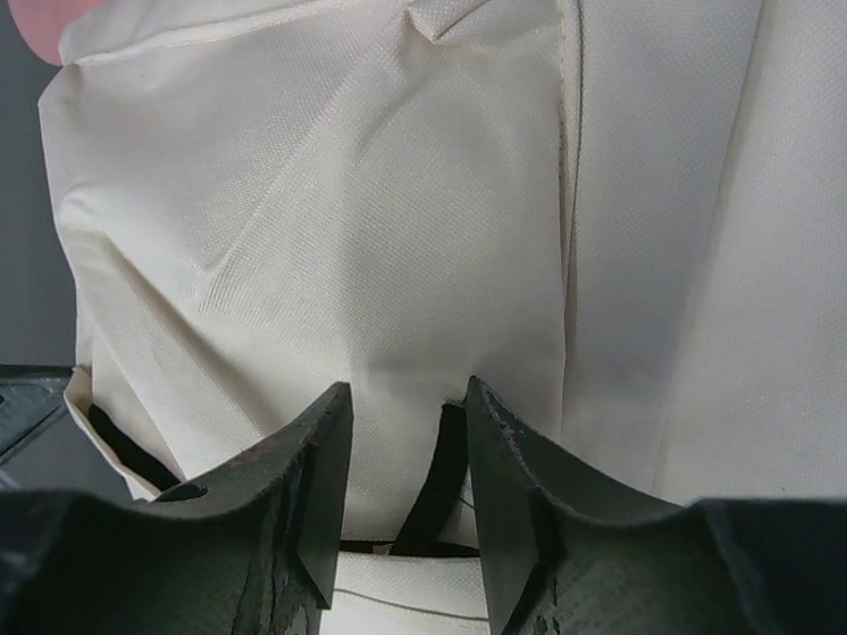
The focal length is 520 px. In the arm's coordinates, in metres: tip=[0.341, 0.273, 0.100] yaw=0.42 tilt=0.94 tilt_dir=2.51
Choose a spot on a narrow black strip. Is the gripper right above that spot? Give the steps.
Narrow black strip: pixel (440, 495)
Going straight down, the gripper lands at: (416, 390)
Error right in the image ≈ 0.007 m
Error up in the image ≈ -0.031 m
Image right, in the arm's axes = (cos(yaw), sin(yaw)) = (cos(0.42), sin(0.42)) = (0.913, 0.408)
Image up, in the arm's axes = (-sin(yaw), cos(yaw)) = (-0.408, 0.913)
Move = error right × image right + error up × image up = 0.007 × (0.913, 0.408) + (-0.031) × (-0.408, 0.913) = (0.019, -0.025) m
Goal = tip + move = (0.341, 0.273) + (0.019, -0.025) = (0.360, 0.248) m
Distance to move = √(0.019² + (-0.025)²) = 0.031 m
Lined up (within 0.02 m)? 0.031 ≥ 0.02, so no
